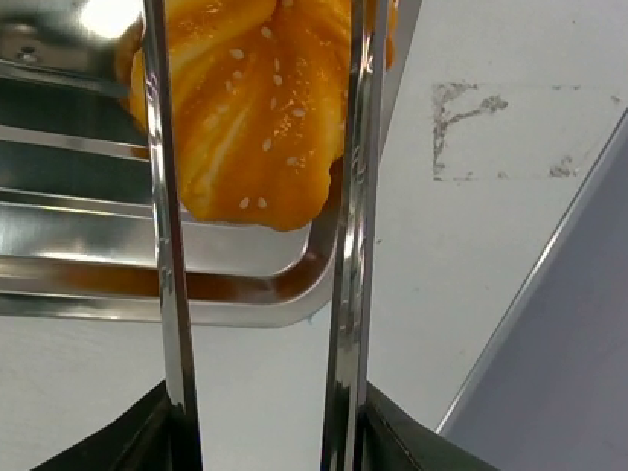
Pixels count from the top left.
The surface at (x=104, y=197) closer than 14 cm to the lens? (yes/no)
No
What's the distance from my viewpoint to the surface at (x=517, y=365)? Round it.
35 cm
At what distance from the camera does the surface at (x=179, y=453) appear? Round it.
12 cm
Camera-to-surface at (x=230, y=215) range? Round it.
21 cm
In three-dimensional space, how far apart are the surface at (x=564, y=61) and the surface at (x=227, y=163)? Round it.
18 cm
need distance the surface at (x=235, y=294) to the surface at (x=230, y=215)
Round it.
5 cm
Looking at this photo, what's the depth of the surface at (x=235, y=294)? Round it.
25 cm
